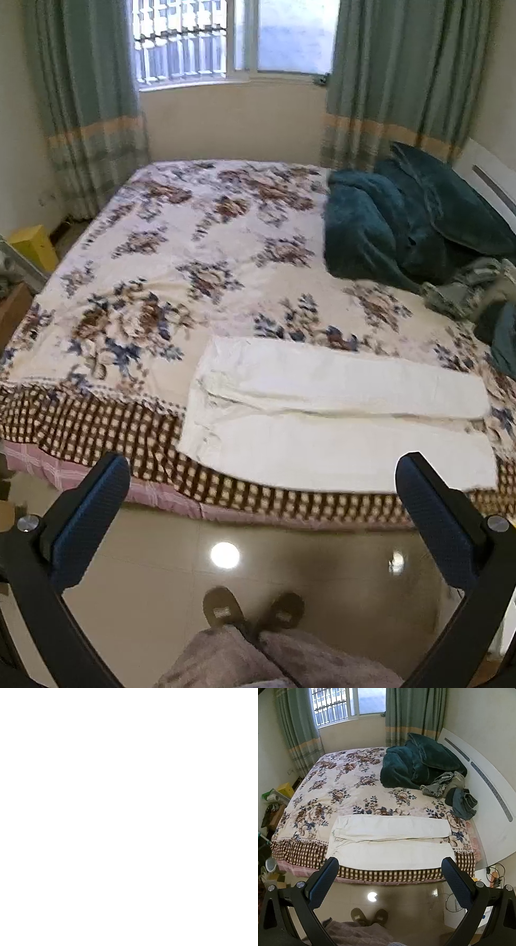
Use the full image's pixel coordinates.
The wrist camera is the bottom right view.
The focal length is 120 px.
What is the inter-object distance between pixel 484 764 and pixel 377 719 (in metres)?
1.400

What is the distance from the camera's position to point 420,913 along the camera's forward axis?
0.687m

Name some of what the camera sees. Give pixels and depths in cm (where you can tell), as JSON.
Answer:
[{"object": "teal blanket", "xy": [417, 765], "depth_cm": 83.0}, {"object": "floral bed", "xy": [343, 787], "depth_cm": 94.8}, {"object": "headboard", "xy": [496, 799]}]

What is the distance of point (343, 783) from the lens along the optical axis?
3.217 feet

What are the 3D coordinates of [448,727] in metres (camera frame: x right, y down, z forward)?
(0.746, -1.128, 1.060)

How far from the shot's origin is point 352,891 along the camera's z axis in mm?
800

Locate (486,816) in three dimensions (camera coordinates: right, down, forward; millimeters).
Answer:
(677, -11, 620)

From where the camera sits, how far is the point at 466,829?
70.2 cm

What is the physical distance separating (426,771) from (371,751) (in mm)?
843

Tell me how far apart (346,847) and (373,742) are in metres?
1.542

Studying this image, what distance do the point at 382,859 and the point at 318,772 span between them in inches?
45.68

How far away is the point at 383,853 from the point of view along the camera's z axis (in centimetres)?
60.5

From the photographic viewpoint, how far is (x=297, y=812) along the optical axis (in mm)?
804

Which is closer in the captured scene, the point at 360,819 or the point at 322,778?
the point at 360,819

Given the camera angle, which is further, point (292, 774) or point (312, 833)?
point (292, 774)

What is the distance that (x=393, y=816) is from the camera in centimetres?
74.7

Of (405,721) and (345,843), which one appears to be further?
(405,721)

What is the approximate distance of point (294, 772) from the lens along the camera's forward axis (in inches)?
63.73
